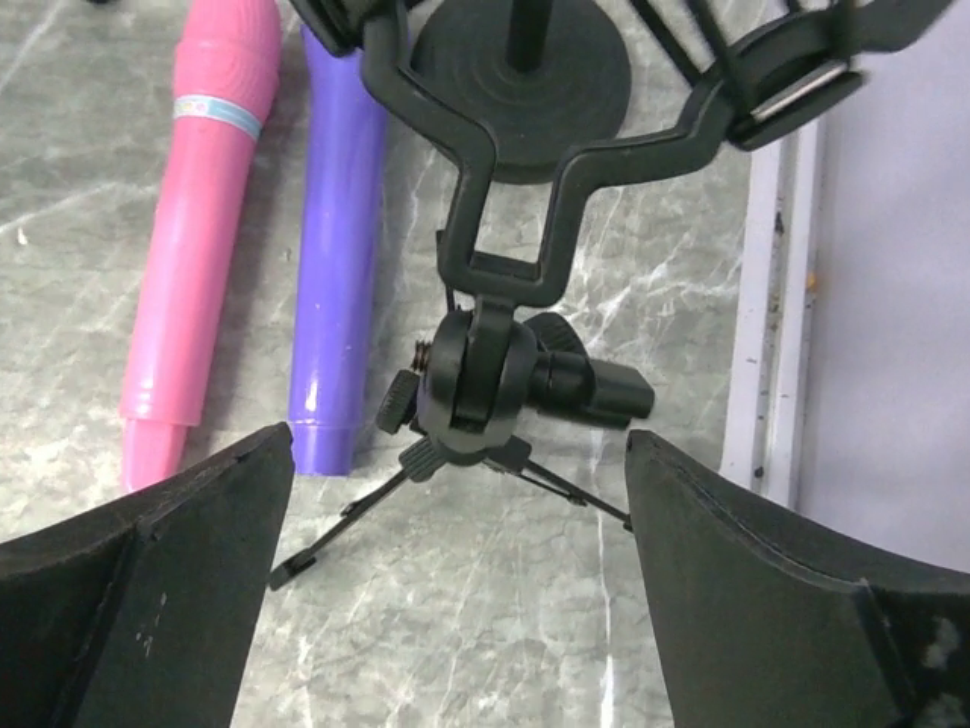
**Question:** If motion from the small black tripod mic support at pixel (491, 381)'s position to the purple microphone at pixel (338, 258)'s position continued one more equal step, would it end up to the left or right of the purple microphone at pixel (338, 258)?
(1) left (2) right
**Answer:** (1)

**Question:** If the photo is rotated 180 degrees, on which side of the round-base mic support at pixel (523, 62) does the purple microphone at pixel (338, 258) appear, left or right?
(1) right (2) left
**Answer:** (1)

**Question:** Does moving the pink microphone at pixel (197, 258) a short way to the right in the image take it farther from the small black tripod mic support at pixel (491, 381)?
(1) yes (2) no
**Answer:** (2)

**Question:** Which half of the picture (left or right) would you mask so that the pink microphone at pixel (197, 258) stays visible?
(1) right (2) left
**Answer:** (1)

